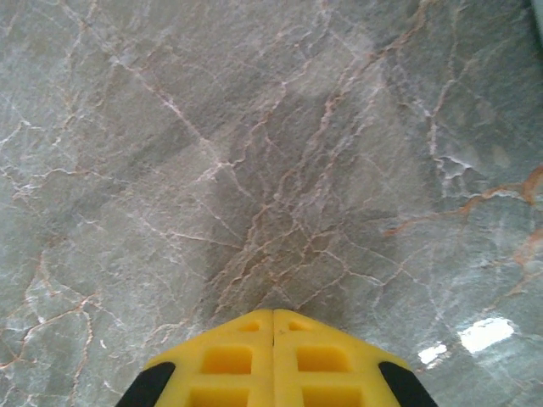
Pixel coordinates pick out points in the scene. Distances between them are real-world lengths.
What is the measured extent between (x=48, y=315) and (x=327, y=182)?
94 millimetres

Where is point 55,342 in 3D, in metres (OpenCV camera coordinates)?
(-0.069, 0.044, 0.103)

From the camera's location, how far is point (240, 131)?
0.09m

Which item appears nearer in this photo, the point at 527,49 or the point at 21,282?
the point at 527,49

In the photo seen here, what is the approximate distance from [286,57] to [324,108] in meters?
0.02

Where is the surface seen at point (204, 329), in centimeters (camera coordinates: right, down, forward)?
(-2.1, 3.8, 9.8)

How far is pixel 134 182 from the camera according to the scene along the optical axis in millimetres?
91

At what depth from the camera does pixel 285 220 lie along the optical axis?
9.0 cm

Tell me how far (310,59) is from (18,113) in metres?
0.08

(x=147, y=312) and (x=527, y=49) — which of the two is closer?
(x=527, y=49)

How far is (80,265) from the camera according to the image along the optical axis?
97 mm

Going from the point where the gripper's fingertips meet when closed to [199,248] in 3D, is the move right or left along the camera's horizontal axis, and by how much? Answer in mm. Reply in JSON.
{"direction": "left", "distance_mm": 21}

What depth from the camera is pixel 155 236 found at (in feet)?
0.31

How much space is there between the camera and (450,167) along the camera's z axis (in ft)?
0.27

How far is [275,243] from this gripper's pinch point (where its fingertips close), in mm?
24

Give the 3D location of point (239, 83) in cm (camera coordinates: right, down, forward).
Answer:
(-0.9, -3.0, 8.4)

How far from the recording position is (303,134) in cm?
8.5

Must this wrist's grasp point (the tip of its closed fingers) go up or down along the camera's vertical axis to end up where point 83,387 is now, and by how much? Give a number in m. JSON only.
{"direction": "down", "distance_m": 0.025}

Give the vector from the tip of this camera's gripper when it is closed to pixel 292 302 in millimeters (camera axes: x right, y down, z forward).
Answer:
(5, -6, 0)

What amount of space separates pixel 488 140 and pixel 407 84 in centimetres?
2.5

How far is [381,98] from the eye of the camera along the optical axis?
82 mm

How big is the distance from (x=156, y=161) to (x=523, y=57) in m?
0.09

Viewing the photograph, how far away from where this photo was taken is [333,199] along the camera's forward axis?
87mm

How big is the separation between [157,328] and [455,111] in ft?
0.33
